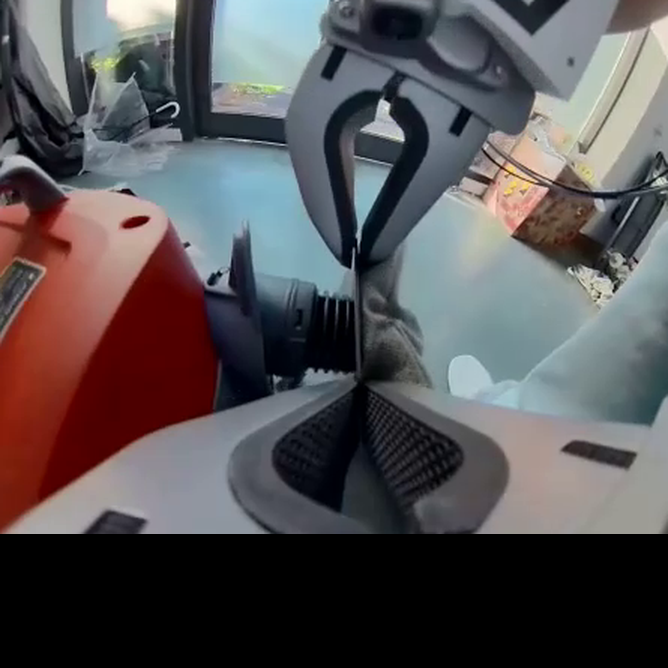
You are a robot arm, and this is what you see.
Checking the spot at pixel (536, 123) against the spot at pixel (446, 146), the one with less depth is the spot at pixel (446, 146).
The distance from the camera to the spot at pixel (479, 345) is 0.550 m.
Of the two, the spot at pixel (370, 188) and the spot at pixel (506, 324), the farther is the spot at pixel (370, 188).
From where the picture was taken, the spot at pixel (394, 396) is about 0.082 m away.
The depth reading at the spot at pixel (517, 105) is 0.074 m.
